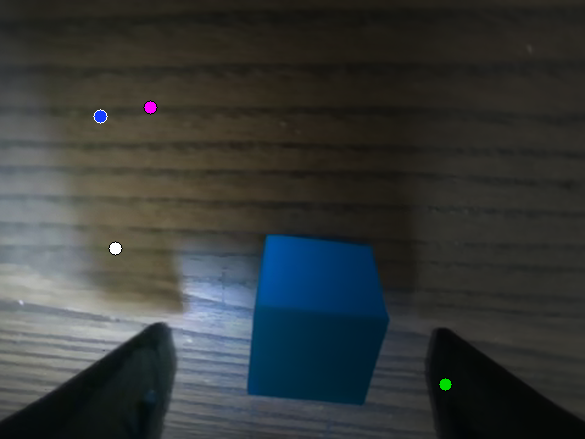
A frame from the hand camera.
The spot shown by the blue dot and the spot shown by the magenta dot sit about 1.1cm from each other.
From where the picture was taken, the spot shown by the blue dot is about 8.6cm away.
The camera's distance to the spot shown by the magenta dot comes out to 8.4cm.
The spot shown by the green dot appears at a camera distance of 7.4cm.
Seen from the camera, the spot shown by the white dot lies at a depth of 10.0cm.
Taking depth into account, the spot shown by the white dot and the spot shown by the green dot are 8.1cm apart.
